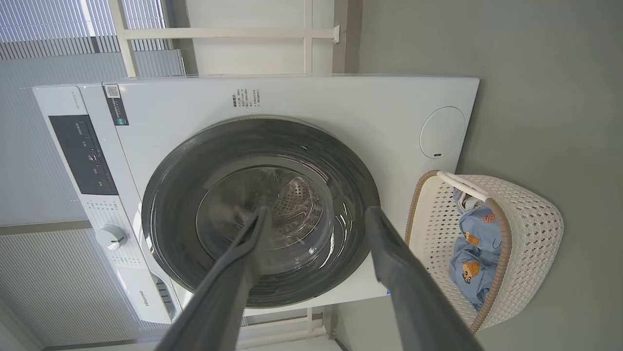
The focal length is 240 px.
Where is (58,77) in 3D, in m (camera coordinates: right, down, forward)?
(-1.065, -0.423, 0.971)

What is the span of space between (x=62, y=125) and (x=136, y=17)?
0.823m

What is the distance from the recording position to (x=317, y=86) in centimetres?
40.6

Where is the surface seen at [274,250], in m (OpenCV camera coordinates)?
(-0.083, 0.183, 0.590)

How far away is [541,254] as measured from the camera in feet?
1.068

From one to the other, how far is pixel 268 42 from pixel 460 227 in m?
1.075

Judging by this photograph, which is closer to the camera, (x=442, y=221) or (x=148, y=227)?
(x=148, y=227)

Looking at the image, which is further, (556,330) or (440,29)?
(440,29)

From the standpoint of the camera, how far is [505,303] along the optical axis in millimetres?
352

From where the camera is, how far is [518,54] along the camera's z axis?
39.5 cm

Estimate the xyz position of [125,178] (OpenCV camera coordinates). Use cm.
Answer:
(-33.1, 0.4, 43.0)

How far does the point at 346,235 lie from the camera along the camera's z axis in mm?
519

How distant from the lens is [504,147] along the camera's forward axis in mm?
436

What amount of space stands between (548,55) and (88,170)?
31.03 inches

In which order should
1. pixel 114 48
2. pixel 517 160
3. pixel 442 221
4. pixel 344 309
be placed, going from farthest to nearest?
pixel 344 309 → pixel 114 48 → pixel 442 221 → pixel 517 160

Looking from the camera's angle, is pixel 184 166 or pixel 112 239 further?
pixel 112 239

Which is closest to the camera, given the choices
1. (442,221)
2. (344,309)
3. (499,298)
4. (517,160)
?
(499,298)

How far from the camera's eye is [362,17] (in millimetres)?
1017

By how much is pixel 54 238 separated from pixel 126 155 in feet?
4.726

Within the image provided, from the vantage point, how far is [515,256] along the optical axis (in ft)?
1.040

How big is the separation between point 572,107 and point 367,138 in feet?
0.984

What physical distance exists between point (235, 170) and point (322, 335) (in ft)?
6.411

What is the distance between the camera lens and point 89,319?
1548 mm
